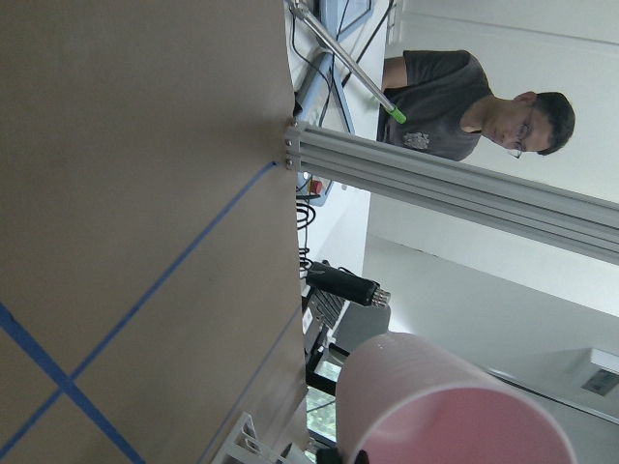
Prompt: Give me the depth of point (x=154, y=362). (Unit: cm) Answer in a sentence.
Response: In camera coordinates, point (x=154, y=362) has a depth of 48.8 centimeters.

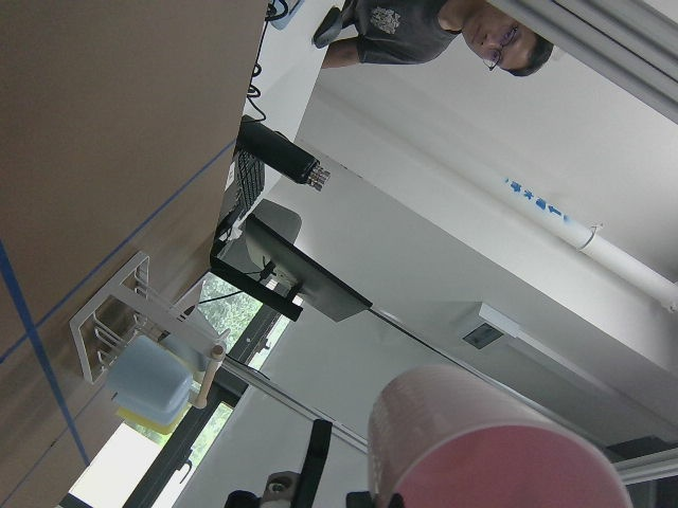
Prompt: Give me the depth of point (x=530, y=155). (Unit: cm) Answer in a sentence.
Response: In camera coordinates, point (x=530, y=155) has a depth of 269.5 centimeters.

